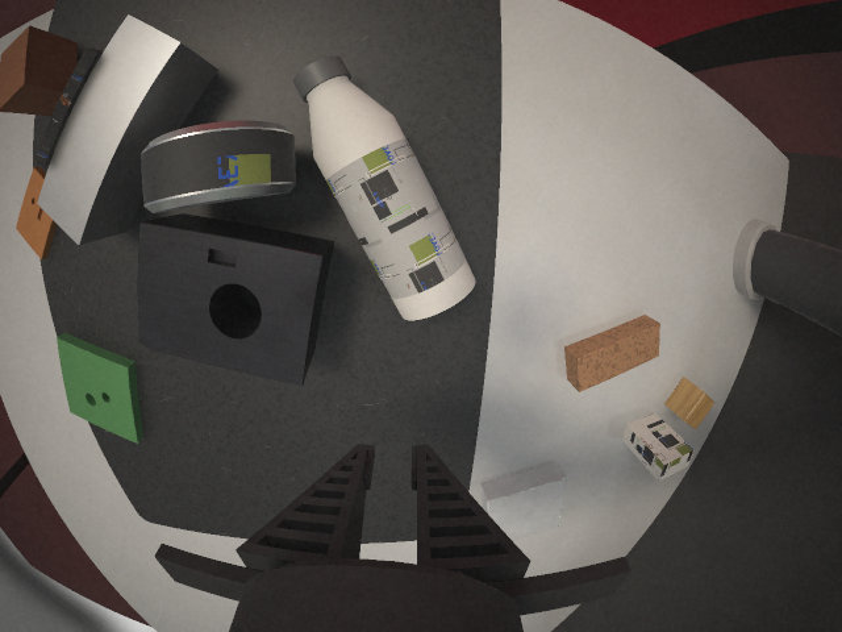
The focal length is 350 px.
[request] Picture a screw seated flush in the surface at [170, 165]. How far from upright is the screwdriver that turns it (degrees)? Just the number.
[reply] 7
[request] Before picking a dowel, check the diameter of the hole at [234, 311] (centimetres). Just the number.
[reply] 3.2
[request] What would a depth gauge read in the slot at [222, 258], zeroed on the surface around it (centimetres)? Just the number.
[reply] 0.7
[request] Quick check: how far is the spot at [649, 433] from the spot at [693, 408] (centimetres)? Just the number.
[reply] 5.7
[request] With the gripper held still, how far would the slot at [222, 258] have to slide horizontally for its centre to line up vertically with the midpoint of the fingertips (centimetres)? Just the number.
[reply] 10.7
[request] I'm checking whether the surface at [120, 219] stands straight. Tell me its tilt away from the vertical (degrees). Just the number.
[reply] 0
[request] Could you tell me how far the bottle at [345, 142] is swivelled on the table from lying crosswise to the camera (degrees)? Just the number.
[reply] 63
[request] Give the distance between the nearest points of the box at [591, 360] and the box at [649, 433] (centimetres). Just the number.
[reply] 8.9
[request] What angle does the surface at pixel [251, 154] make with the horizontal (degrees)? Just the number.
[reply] 45
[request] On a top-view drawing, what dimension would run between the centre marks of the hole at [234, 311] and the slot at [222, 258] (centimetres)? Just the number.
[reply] 3.0
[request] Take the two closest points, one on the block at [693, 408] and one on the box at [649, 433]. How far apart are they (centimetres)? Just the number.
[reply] 1.5
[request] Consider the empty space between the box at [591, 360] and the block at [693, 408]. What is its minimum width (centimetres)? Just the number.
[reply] 9.0
